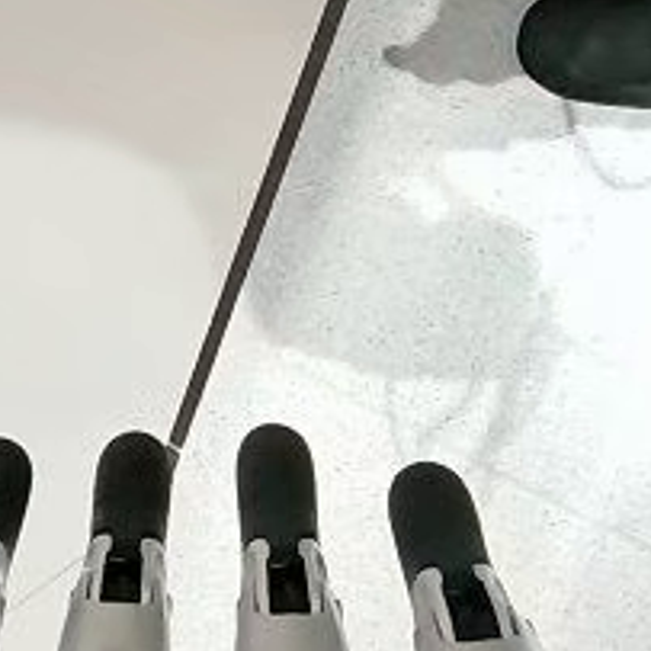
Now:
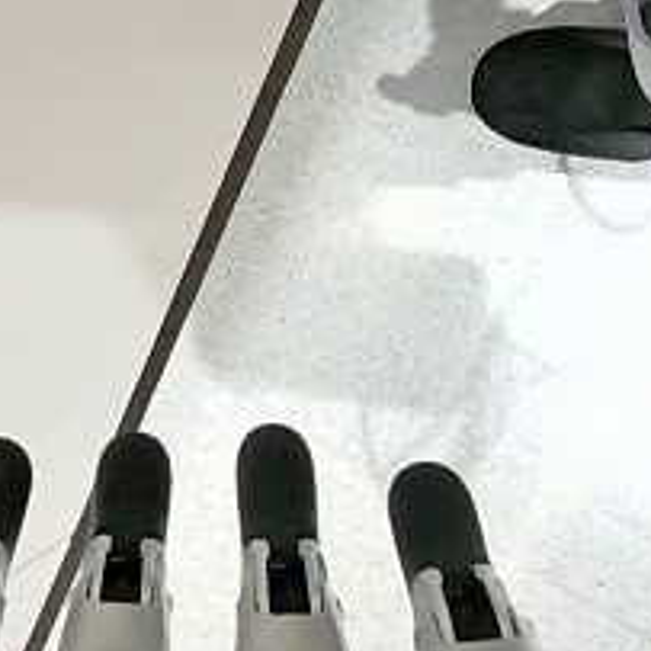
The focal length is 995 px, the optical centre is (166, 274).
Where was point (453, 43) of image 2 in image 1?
[489, 4]
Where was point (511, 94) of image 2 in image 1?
[558, 49]
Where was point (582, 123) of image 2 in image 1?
[633, 74]
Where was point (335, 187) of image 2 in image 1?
[381, 155]
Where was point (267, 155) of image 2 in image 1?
[311, 128]
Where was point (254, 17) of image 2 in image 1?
out of view
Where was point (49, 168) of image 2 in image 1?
[108, 148]
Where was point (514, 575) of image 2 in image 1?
[585, 532]
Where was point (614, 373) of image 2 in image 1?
out of view
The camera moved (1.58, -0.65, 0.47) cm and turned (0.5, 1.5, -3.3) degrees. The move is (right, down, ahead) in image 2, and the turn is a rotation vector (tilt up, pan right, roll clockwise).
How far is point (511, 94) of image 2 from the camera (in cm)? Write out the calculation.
In image 1: (558, 49)
Lens distortion: too large to triangulate
Estimated depth ≈ 52.4 cm
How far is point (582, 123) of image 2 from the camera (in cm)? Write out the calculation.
In image 1: (633, 74)
Lens distortion: too large to triangulate
Estimated depth ≈ 50.9 cm
